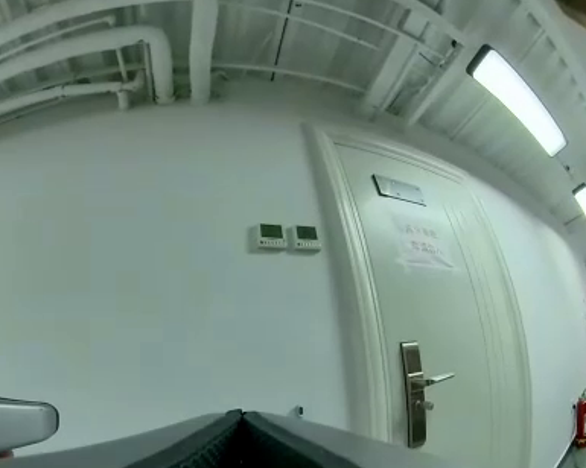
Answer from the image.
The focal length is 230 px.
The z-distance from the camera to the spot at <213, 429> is 7 centimetres.
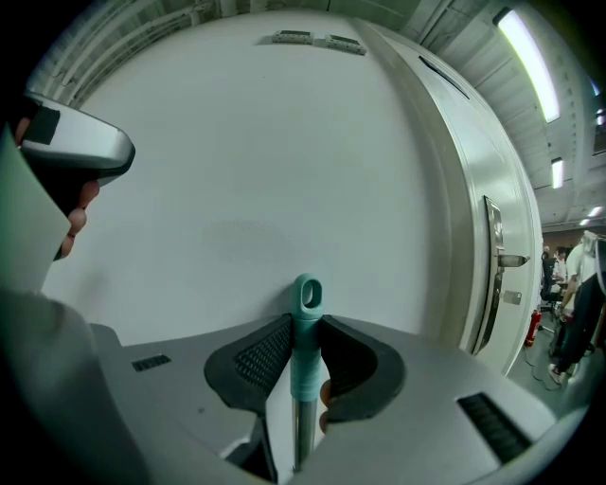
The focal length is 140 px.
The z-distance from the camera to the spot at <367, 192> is 13 centimetres.
